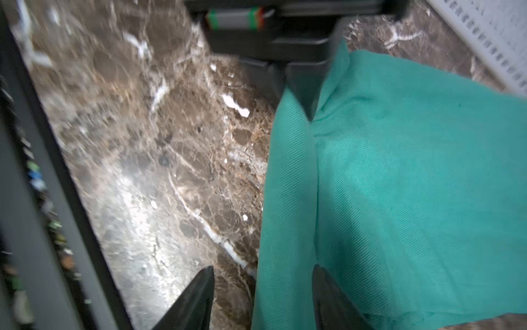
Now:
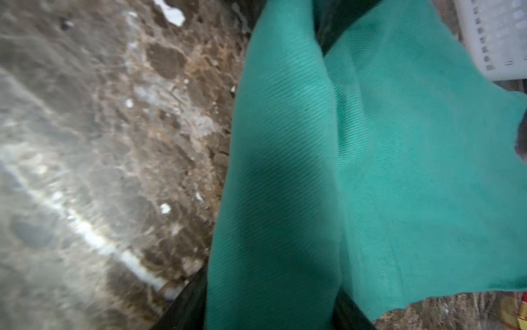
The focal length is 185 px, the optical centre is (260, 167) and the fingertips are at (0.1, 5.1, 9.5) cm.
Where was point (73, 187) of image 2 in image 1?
[203, 206]
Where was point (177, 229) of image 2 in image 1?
[252, 230]
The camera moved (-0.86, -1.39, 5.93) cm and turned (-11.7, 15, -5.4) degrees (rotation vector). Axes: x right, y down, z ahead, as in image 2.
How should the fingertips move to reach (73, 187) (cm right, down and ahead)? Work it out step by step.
Same point in image 1: (203, 206)
Lens distortion: small
Without the rotation = (203, 206) rotated by (11.7, -15, 5.4) degrees = (144, 161)
Parallax in x = 144 - 73 = 71 px
Pixels from centre = 144 - 260 = -116 px
Depth = (focal length × move right - pixels from centre × move ahead) / parallax = (185 × (-0.86) - (-116) × 5.93) / 71 = (-159.1 - (-687.88)) / 71 = 528.78 / 71 = 7.4 cm
Right of the camera = (x - centre x) × depth / focal length = (73 - 260) × 7.4 / 185 = -7.5 cm
Down from the camera = (y - centre y) × depth / focal length = (187 - 167) × 7.4 / 185 = 0.8 cm
Offset = (right, down, depth) - fingertips = (-7.5, 0.8, 7.4) - (0.1, 5.1, 9.5) = (-7.6, -4.3, -2.1) cm
Between the fingers? no
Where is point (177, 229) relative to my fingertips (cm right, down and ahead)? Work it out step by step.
Same point in image 1: (252, 230)
Lens distortion: small
Without the rotation = (252, 230) rotated by (11.7, -15, 5.4) degrees = (199, 189)
Parallax in y = 189 - 229 = -40 px
Pixels from centre = 189 - 167 = 22 px
Depth = (focal length × move down - pixels from centre × move ahead) / parallax = (185 × (-1.39) - 22 × 5.93) / (-40) = (-257.15 - 130.46) / (-40) = -387.61 / (-40) = 9.7 cm
Right of the camera ≈ -4.4 cm
Down from the camera ≈ 3.0 cm
Offset = (right, down, depth) - fingertips = (-4.4, 3.0, 9.7) - (0.1, 5.1, 9.5) = (-4.5, -2.1, 0.2) cm
Between the fingers? maybe
